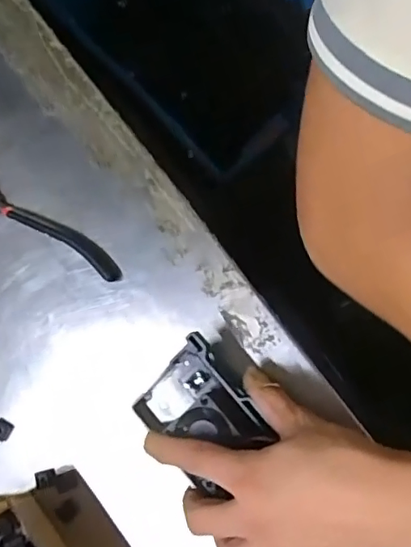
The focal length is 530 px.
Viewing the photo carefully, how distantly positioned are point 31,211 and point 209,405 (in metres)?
0.216

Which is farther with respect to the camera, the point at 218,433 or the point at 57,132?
the point at 57,132

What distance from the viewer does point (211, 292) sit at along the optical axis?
39.5cm

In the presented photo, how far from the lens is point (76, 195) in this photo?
43.3 cm

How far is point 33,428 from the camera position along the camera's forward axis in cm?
42.3

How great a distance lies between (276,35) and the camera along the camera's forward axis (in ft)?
4.075

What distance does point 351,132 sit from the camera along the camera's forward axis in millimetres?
229

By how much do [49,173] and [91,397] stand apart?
182 millimetres

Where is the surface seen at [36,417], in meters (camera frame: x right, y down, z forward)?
(-0.127, 0.110, 0.424)

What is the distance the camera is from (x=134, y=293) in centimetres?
40.8

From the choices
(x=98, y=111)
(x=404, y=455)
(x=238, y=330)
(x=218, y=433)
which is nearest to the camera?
(x=404, y=455)

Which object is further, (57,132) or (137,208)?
(57,132)

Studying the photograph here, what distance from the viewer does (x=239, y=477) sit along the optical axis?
0.305m

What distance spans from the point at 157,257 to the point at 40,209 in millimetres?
108

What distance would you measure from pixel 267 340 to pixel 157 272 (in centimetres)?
9.6

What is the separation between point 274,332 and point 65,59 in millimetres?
280

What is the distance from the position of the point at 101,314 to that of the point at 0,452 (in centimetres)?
12.7

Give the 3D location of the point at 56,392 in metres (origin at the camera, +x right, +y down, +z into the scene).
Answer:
(-0.113, 0.091, 0.425)

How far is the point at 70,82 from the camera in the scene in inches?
17.89

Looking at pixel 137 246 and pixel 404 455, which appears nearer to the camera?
pixel 404 455

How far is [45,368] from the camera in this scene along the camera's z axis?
42.8 cm

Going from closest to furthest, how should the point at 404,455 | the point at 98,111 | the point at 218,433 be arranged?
the point at 404,455
the point at 218,433
the point at 98,111

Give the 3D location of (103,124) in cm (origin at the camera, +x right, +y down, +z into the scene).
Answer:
(-8.0, -12.0, 43.6)
